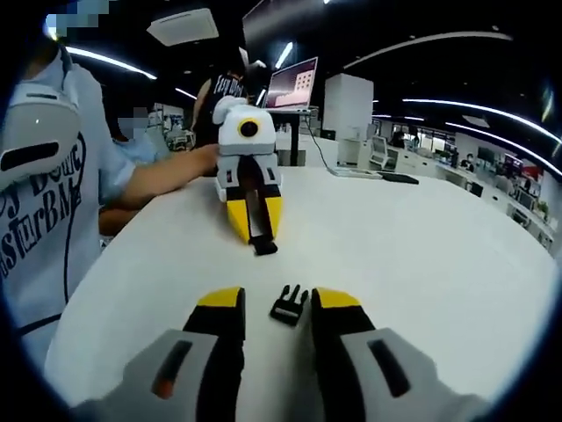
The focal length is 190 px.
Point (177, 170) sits 12 inches from the camera.
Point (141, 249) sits 6 inches from the camera.
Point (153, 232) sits 7 inches from the camera.
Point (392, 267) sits 6 inches from the camera.
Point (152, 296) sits 4 inches from the camera.
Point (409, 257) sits 6 inches from the camera.
